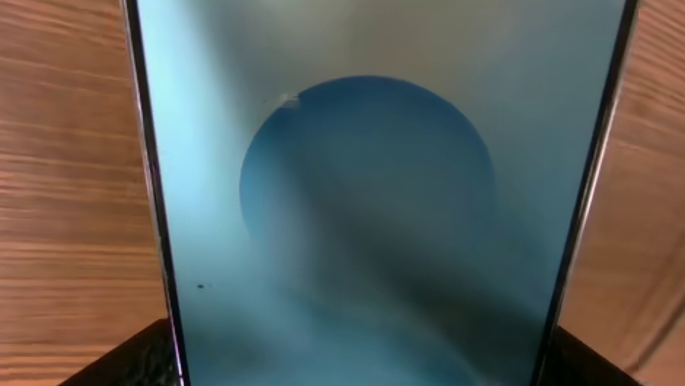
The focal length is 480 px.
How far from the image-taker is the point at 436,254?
80mm

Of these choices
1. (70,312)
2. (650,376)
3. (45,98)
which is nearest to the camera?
(45,98)

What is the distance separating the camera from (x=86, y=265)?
13.8cm

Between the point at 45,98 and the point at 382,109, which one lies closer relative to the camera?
the point at 382,109

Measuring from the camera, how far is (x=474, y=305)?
8.4cm

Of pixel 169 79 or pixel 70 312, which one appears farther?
pixel 70 312

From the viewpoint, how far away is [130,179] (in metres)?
0.129

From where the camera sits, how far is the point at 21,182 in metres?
0.120

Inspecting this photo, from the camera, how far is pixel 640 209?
0.216 m

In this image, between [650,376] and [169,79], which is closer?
[169,79]

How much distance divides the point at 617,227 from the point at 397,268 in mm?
182

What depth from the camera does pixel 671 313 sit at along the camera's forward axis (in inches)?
11.34

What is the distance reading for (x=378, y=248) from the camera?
0.261ft

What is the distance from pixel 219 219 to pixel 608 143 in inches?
6.61

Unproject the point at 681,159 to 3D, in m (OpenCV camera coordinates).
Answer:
(0.154, -0.015, 0.207)

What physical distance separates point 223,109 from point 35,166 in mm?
76

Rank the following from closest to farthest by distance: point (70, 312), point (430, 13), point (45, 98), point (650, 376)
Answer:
1. point (430, 13)
2. point (45, 98)
3. point (70, 312)
4. point (650, 376)

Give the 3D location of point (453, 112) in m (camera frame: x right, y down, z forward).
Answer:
(0.017, -0.012, 0.070)

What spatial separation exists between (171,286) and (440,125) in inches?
2.06

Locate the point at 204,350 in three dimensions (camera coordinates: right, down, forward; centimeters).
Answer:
(-2.5, 2.8, 8.6)

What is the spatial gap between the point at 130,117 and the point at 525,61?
0.314 feet

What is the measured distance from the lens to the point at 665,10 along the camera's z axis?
0.159 metres

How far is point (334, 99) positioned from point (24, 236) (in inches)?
4.11
